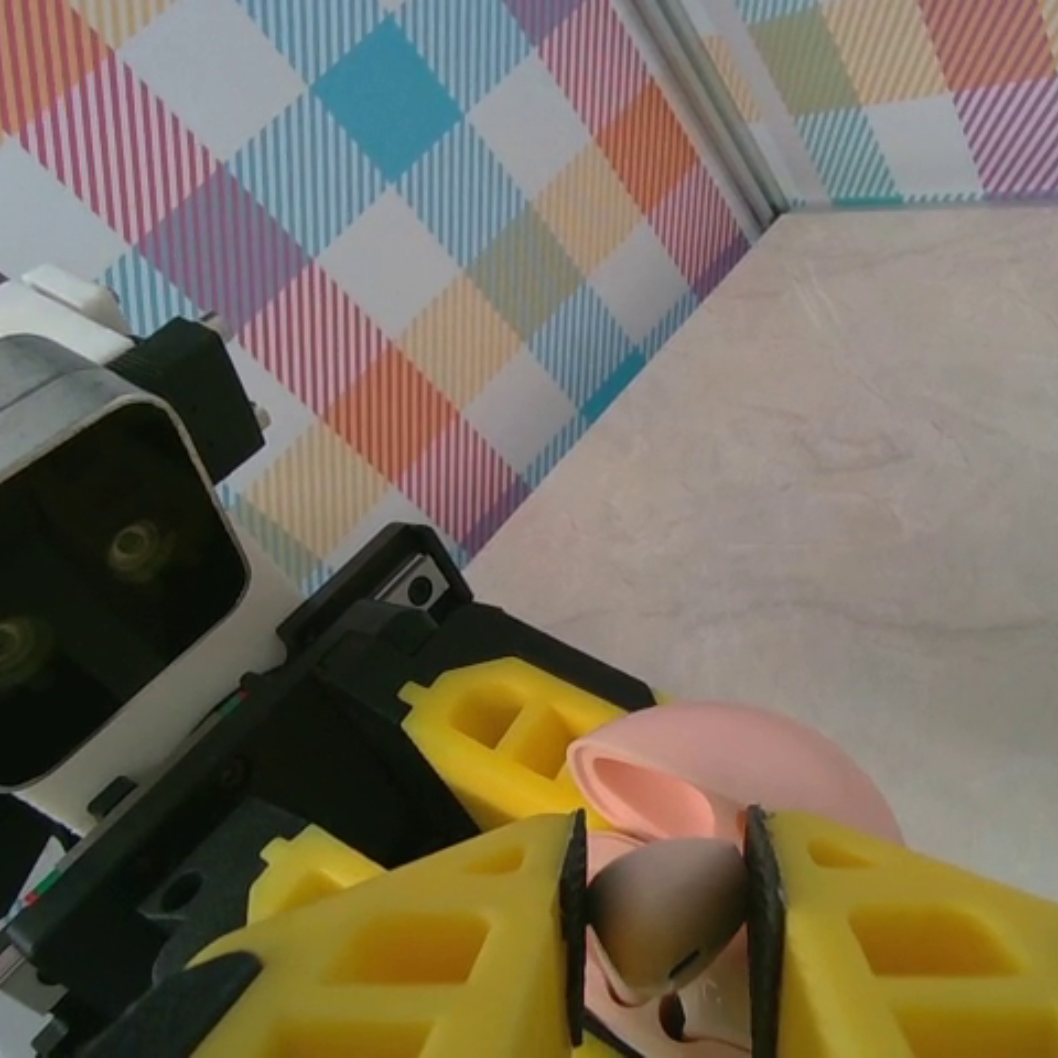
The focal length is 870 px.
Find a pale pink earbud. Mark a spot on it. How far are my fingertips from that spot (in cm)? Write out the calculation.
Where the fingertips would meet: at (666, 858), depth ≈ 9.3 cm
Pale pink earbud: at (668, 909), depth ≈ 8.2 cm
Forward = object depth - fingertip depth = 8.2 - 9.3 = -1.1 cm
Right of the fingertips ≈ 0.0 cm
Down from the fingertips ≈ 0.1 cm
Distance = √(forward² + right² + down²) = √((-1.1)² + 0.0² + 0.1²) = 1.1 cm
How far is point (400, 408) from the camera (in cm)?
74.2
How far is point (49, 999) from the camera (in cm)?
12.5
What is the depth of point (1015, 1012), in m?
0.06
